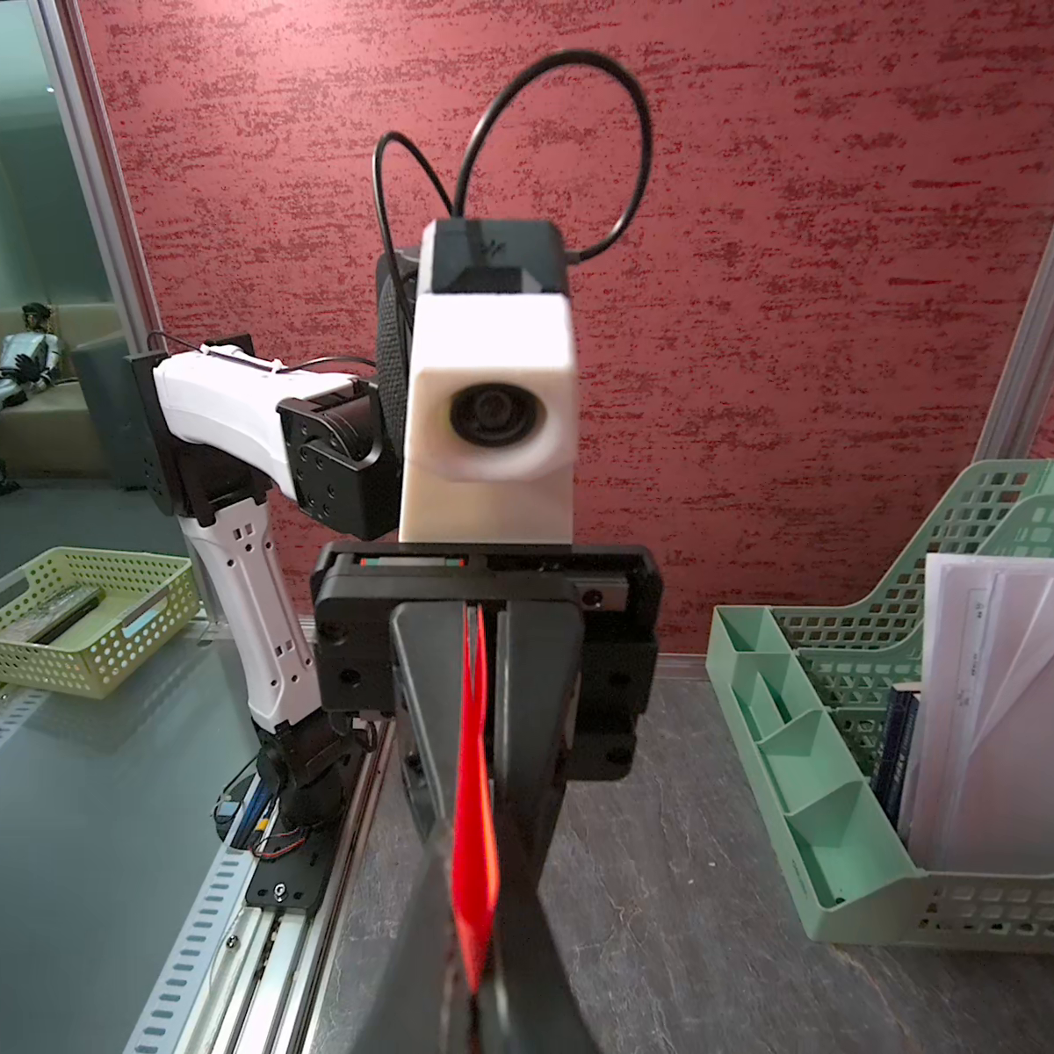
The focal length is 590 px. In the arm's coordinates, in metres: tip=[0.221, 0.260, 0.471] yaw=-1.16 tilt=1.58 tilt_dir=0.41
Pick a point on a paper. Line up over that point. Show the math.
Paper: at (473, 804)
Spot straight below the gripper: below the picture
Error right in the picture ≈ 0.001 m
Error up in the picture ≈ -0.001 m
Picture right, in the arm's axes = (cos(yaw), sin(yaw)) = (cos(-1.16), sin(-1.16)) = (0.399, -0.917)
Picture up, in the arm's axes = (-sin(yaw), cos(yaw)) = (0.917, 0.399)
Move = error right · picture right + error up · picture up = 0.001 · (0.399, -0.917) + (-0.001) · (0.917, 0.399) = (-0.001, -0.001) m
New position = tip + move = (0.221, 0.260) + (-0.001, -0.001) = (0.220, 0.259) m
Distance to move = √((-0.001)² + (-0.001)²) = 0.001 m
Lined up already (within 0.02 m)? 0.001 < 0.02, so yes
